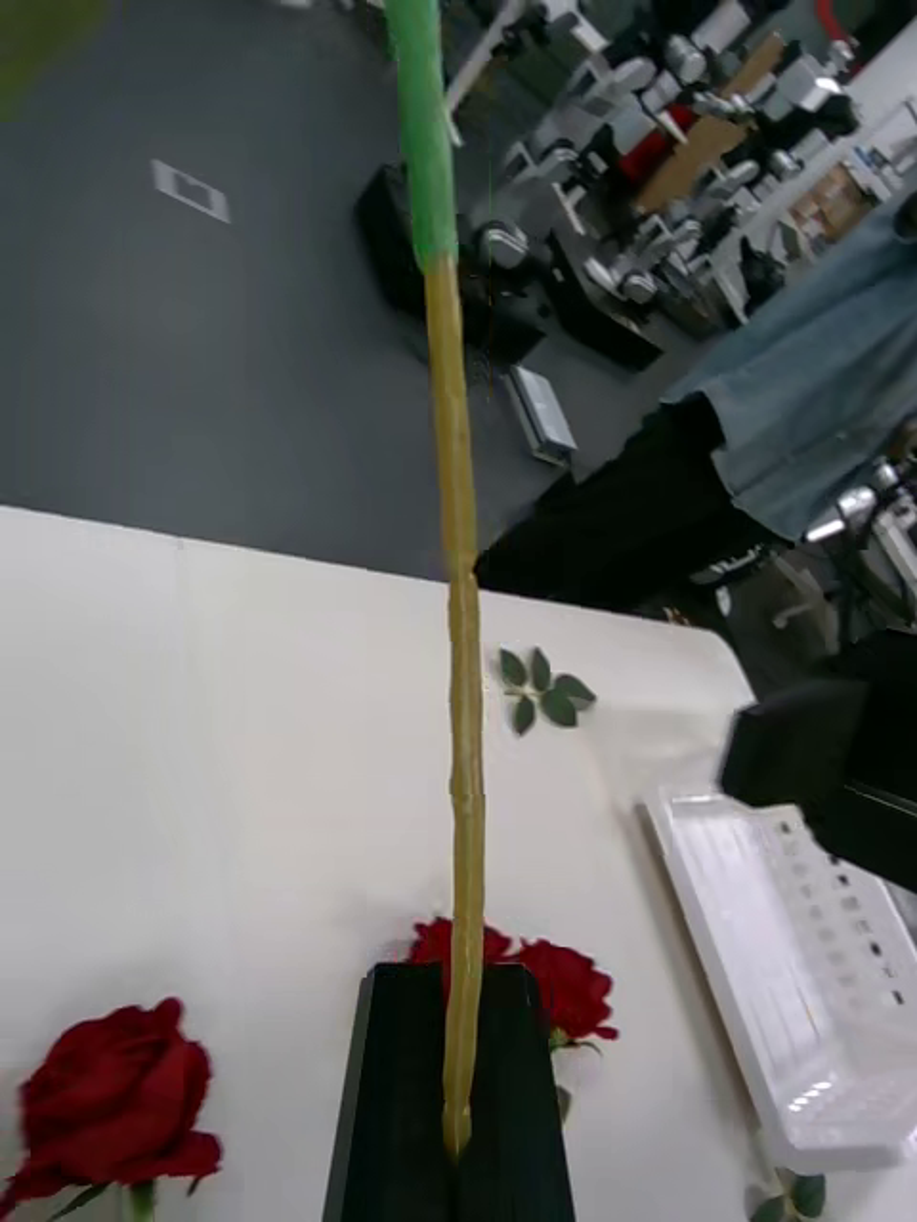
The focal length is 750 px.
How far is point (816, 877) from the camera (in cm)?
87.9
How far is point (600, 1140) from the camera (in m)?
0.557
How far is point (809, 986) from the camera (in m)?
0.828
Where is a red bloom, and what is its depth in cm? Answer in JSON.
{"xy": [132, 1093], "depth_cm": 33.0}
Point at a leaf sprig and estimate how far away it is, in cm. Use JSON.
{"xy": [564, 701], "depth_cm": 80.2}
